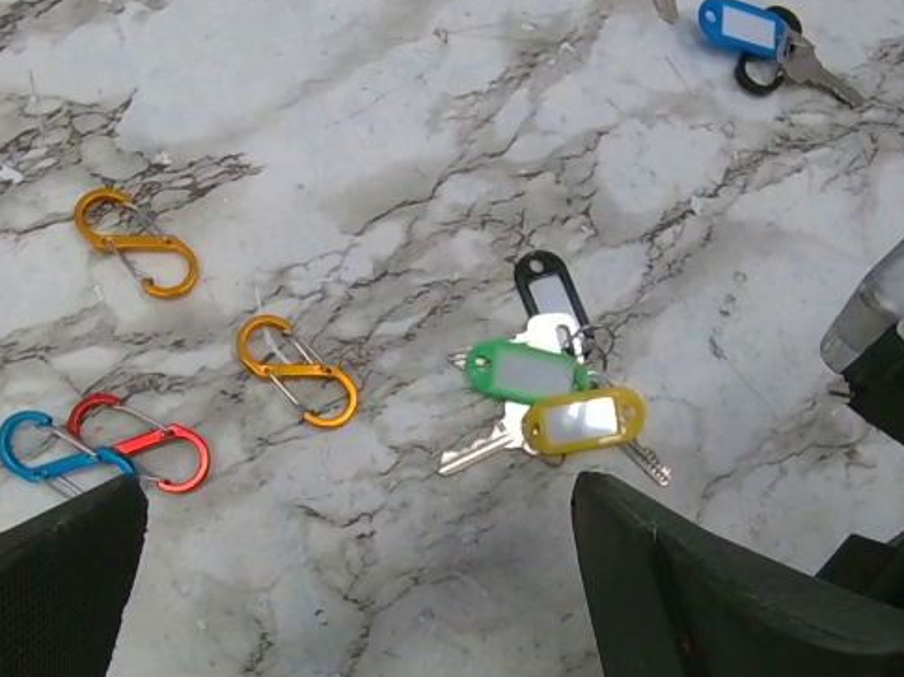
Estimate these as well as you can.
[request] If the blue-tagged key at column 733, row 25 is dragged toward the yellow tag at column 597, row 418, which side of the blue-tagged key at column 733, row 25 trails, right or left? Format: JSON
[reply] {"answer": "right"}
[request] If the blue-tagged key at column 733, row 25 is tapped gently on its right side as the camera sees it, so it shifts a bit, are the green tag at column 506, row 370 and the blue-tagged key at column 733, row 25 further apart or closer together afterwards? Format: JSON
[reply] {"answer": "closer together"}
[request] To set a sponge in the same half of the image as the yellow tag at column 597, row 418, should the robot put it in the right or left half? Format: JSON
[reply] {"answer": "right"}
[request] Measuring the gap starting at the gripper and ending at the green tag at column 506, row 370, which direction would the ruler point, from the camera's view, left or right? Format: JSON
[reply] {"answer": "right"}
